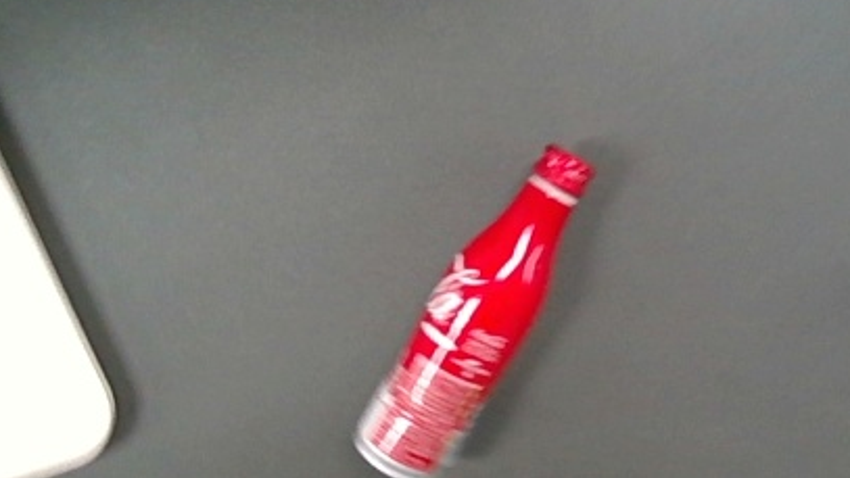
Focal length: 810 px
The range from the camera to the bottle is 374mm.
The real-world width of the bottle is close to 48mm.
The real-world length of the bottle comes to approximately 184mm.
